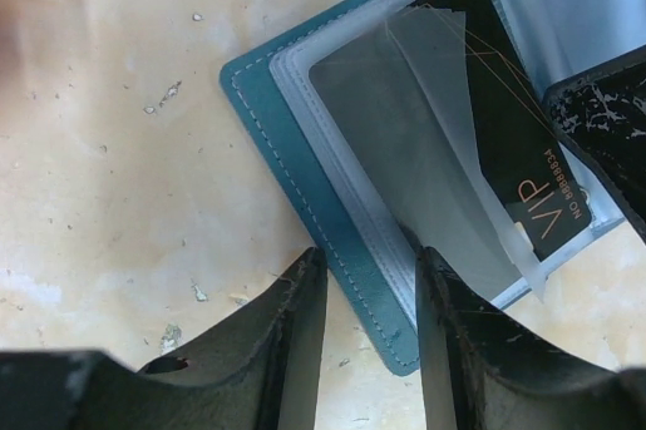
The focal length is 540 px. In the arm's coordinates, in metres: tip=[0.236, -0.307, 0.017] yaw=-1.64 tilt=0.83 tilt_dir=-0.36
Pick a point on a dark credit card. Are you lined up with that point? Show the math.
Dark credit card: pixel (526, 172)
Going straight down, the gripper lands at: (362, 257)
Error right in the picture ≈ 0.049 m
Error up in the picture ≈ 0.023 m
Picture right, in the arm's axes = (cos(yaw), sin(yaw)) = (cos(-1.64), sin(-1.64)) = (-0.069, -0.998)
Picture up, in the arm's axes = (-sin(yaw), cos(yaw)) = (0.998, -0.069)
Move = error right · picture right + error up · picture up = 0.049 · (-0.069, -0.998) + 0.023 · (0.998, -0.069) = (0.020, -0.050) m
Target = tip + move = (0.236, -0.307) + (0.020, -0.050) = (0.256, -0.357) m
Distance to move = √(0.020² + (-0.050)²) = 0.054 m
Lined up (within 0.02 m)? 0.054 ≥ 0.02, so no
